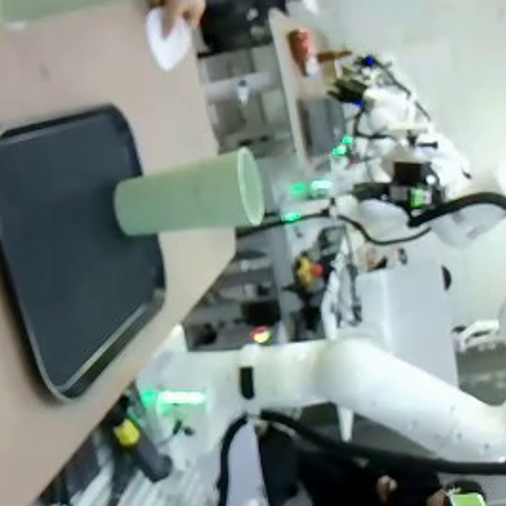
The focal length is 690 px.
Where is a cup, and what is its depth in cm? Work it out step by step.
Location: (214, 193)
Endpoints: (119, 221), (260, 183)
Span in pixels = sqrt((260 - 119)**2 + (221 - 183)**2) = 146 px
Physical span ~ 17.0 cm
Depth = focal length * physical span / span in pixels = 690 * 17.0 / 146 = 80.3 cm
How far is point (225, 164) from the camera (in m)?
0.750
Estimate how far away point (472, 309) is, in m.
4.894
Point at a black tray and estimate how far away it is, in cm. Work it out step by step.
Location: (86, 284)
Endpoints: (48, 121), (106, 363)
Span in pixels = sqrt((106 - 48)**2 + (363 - 121)**2) = 249 px
Physical span ~ 25.8 cm
Depth = focal length * physical span / span in pixels = 690 * 25.8 / 249 = 71.5 cm
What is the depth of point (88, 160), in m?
0.756
